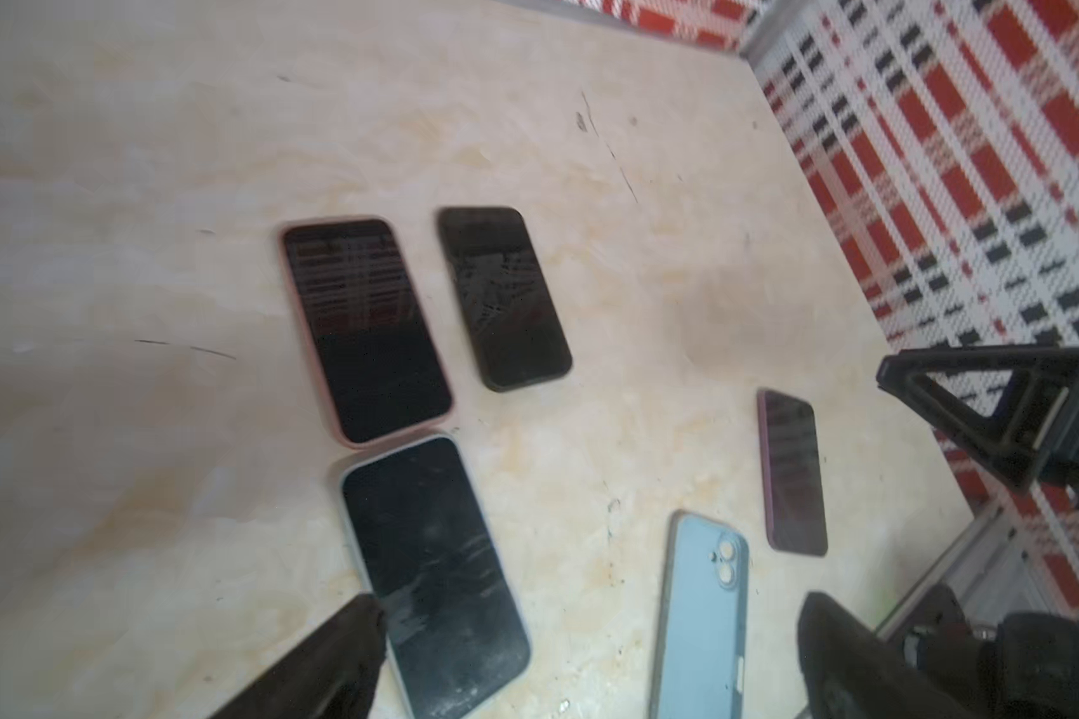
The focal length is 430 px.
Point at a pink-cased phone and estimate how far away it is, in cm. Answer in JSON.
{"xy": [308, 226], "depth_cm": 28.9}
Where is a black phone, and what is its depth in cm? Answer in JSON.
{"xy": [456, 633], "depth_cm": 25.4}
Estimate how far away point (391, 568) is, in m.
0.25
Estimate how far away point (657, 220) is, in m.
0.46
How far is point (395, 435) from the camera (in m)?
0.28
